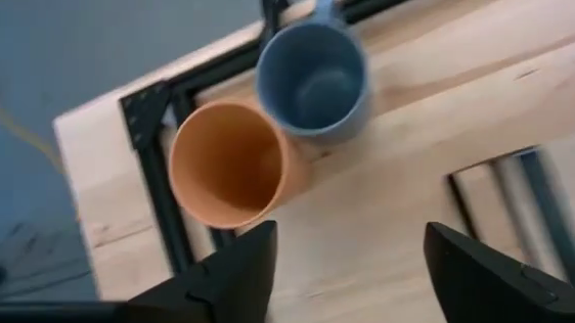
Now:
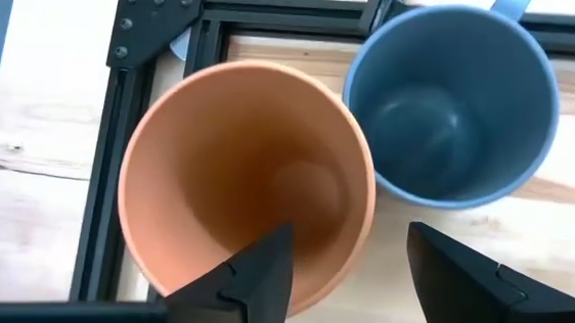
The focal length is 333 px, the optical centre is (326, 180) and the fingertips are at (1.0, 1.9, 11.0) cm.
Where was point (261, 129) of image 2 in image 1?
[232, 139]
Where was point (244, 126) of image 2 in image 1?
[222, 142]
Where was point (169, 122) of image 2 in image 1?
[182, 163]
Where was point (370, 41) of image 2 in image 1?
[257, 67]
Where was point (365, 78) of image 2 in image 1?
[273, 84]
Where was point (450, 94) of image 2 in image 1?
[332, 65]
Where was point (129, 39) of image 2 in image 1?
[138, 128]
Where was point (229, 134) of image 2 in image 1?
[217, 149]
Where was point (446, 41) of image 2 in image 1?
[302, 43]
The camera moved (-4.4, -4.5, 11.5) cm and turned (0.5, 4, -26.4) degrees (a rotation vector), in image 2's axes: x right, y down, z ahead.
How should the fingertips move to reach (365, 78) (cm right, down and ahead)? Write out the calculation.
Same point in image 1: (273, 84)
Lens distortion: small
Corrected for the turn = (273, 84) rotated by (-0.5, -4, 26.4) degrees = (298, 67)
Parallax in x = 298 - 365 = -67 px
Pixels from centre = 298 - 326 = -28 px
Depth = (focal length * move right - pixels from centre * move ahead) / parallax = (333 * (-4.4) - (-28) * 11.5) / (-67) = (-1465.2 - (-322)) / (-67) = -1143.2 / (-67) = 17.1 cm
Right of the camera = (x - centre x) * depth / focal length = (365 - 326) * 17.1 / 333 = 2.0 cm
Down from the camera = (y - centre y) * depth / focal length = (78 - 180) * 17.1 / 333 = -5.2 cm
From the fingertips = (right, down, depth) - fingertips = (2.0, -5.2, 17.1) - (1.0, 1.9, 11.0) = (1.0, -7.1, 6.1) cm
Would the fingertips close on that exact spot? no
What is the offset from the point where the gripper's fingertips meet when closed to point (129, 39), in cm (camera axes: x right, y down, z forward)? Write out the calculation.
Same point in image 1: (138, 128)
Lens distortion: small, but the parallax is too slight for a reliable depth
Estimated depth ≈ 24.0 cm
Right of the camera ≈ -14.4 cm
Down from the camera ≈ -10.4 cm
From the fingertips = (right, down, depth) - fingertips = (-14.4, -10.4, 24.0) - (1.0, 1.9, 11.0) = (-15.4, -12.3, 13.0) cm
Would the fingertips close on that exact spot? no
